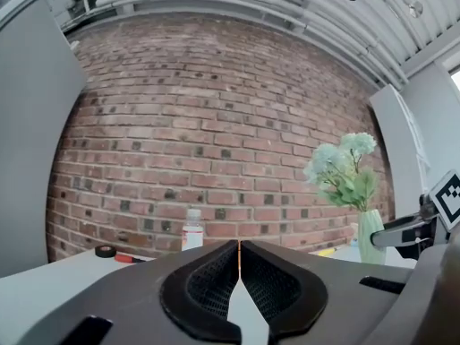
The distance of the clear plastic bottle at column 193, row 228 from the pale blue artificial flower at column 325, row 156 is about 37.2 cm.
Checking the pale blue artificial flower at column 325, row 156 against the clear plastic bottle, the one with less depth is the pale blue artificial flower.
